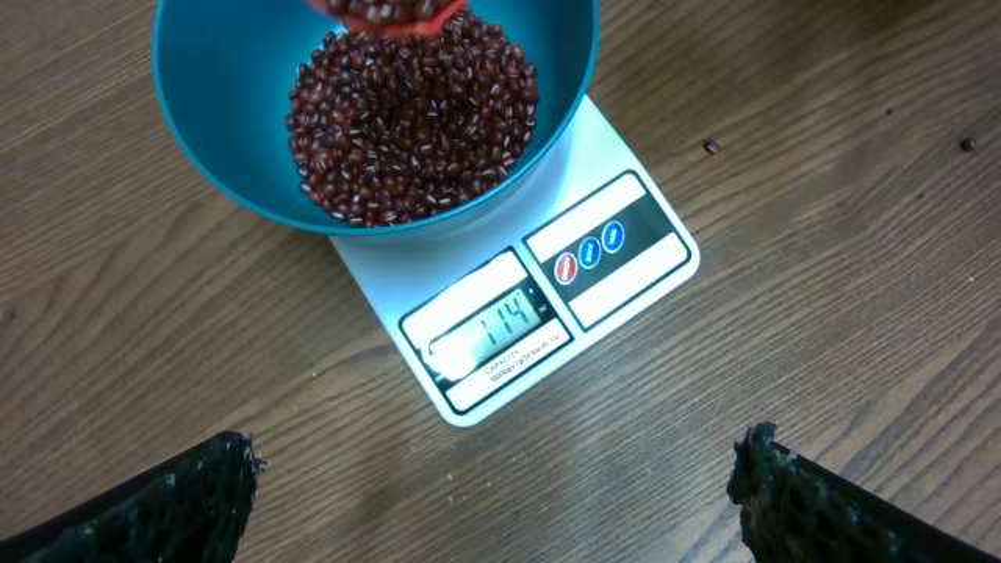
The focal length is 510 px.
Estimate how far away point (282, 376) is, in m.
0.27
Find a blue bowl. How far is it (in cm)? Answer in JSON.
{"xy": [230, 44], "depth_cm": 21.7}
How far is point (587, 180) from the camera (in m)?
0.26
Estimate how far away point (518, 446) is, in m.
0.25
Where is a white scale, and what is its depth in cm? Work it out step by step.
Position in the image: (498, 297)
Edge pixels: (393, 338), (648, 176)
Span in the image = √((648 − 393)² + (338 − 176)²) = 302 px
Real span ≈ 15.1 cm
Distance from the camera = focal length × real span / span in the image = 510 × 15.1 / 302 = 25.5 cm
